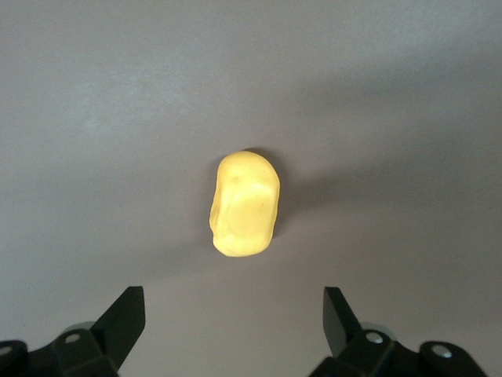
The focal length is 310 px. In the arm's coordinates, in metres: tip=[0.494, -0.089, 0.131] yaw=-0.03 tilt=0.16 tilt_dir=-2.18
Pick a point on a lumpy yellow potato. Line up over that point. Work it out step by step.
Lumpy yellow potato: pixel (243, 216)
Going straight down, the gripper lands at: (252, 233)
Offset right in the picture ~ -0.009 m
Offset up in the picture ~ 0.017 m
Picture right, in the arm's axes = (cos(yaw), sin(yaw)) = (cos(-0.03), sin(-0.03)) = (1.000, -0.030)
Picture up, in the arm's axes = (-sin(yaw), cos(yaw)) = (0.030, 1.000)
Move = offset right * picture right + offset up * picture up = -0.009 * (1.000, -0.030) + 0.017 * (0.030, 1.000) = (-0.008, 0.017) m
Target = tip + move = (0.494, -0.089) + (-0.008, 0.017) = (0.486, -0.072) m
Length of the move = sqrt((-0.008)**2 + 0.017**2) = 0.019 m
Already lined up (within 0.02 m)? 0.019 < 0.02, so yes
